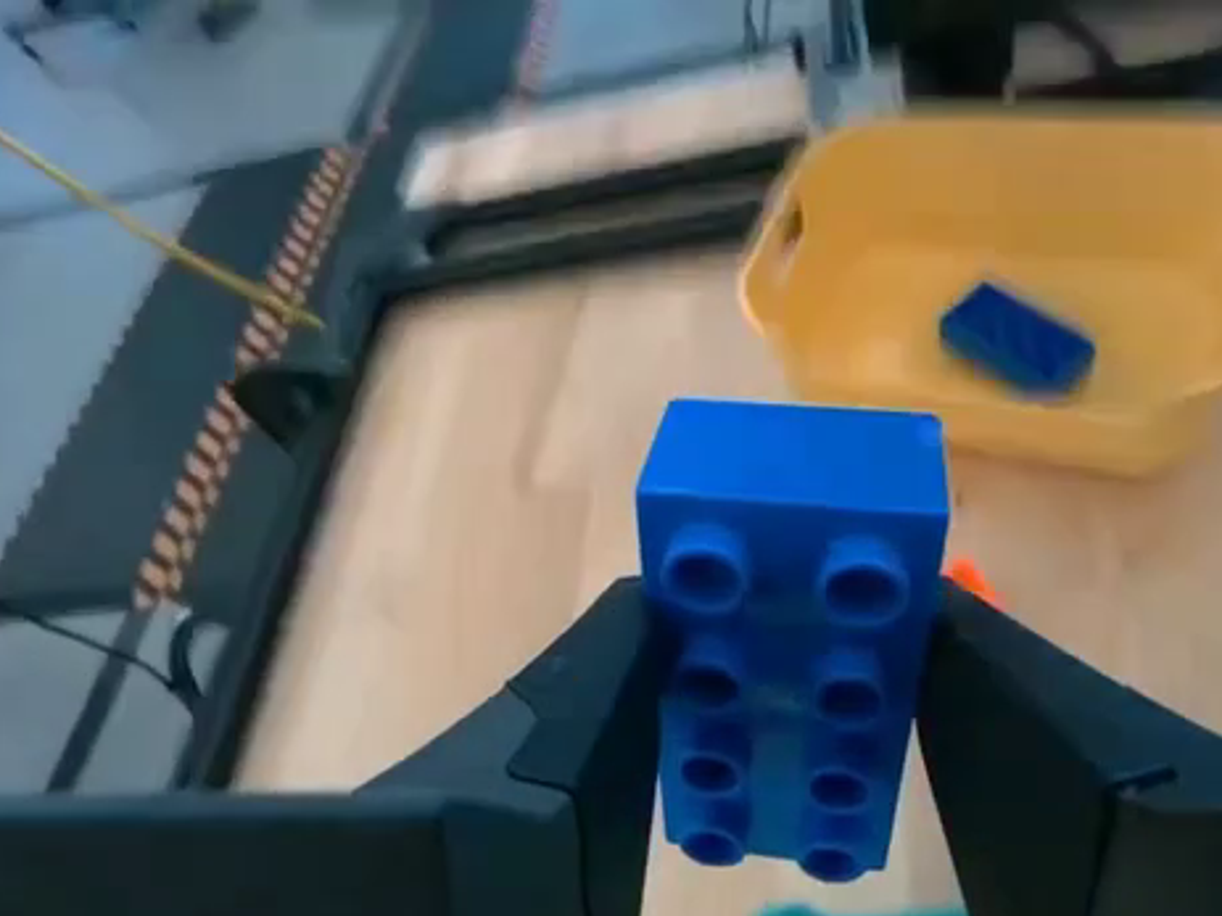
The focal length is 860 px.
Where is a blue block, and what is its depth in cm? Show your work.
Position in the image: (790, 492)
Edges: (678, 634), (925, 650)
Size in pixels = sqrt((925 - 678)**2 + (650 - 634)**2) = 248 px
Physical size ~ 2.7 cm
Depth = focal length * physical size / size in pixels = 860 * 2.7 / 248 = 9.4 cm
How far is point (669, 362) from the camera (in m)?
0.462
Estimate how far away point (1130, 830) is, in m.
0.057
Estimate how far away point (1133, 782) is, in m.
0.059
